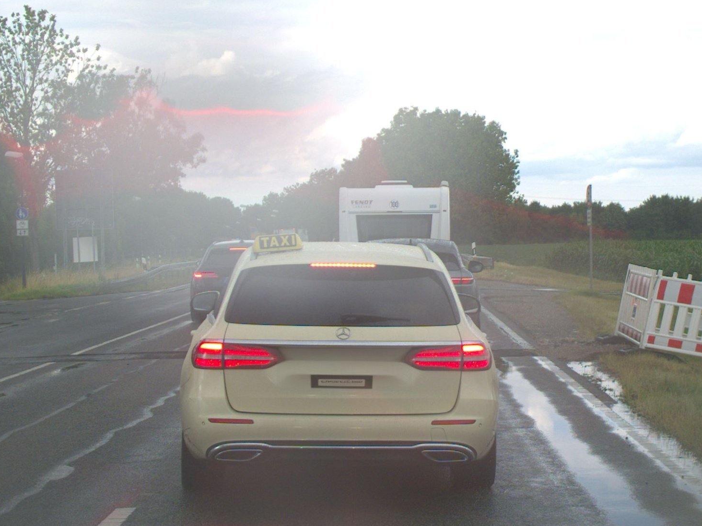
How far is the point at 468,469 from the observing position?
28.1 ft

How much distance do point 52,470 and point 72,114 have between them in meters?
64.5

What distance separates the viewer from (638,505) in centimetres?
936

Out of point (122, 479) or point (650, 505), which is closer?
point (650, 505)

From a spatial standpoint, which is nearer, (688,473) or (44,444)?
(688,473)

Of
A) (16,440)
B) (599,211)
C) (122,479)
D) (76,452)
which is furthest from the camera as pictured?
(599,211)

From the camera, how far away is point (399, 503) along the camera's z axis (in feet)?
28.2

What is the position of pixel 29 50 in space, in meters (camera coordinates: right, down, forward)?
(-13.64, -8.96, 69.89)

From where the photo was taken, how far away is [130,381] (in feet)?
56.1

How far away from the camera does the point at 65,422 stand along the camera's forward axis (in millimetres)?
13489

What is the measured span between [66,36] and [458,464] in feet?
208

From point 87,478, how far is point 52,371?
874cm

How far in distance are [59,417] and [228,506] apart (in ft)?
17.3

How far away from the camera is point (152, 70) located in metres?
73.4

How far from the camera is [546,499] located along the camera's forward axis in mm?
9585

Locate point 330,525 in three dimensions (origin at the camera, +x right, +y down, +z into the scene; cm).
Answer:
(-11, 136, 855)

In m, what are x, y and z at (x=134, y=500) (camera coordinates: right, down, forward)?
(-1.25, 1.36, 9.49)

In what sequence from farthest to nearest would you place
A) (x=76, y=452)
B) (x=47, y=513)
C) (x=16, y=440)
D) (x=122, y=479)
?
(x=16, y=440) > (x=76, y=452) > (x=122, y=479) > (x=47, y=513)

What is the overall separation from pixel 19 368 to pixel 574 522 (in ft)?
41.1

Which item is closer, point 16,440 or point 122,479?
point 122,479

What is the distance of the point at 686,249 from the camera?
6315 centimetres

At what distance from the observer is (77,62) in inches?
2816

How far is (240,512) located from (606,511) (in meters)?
2.03
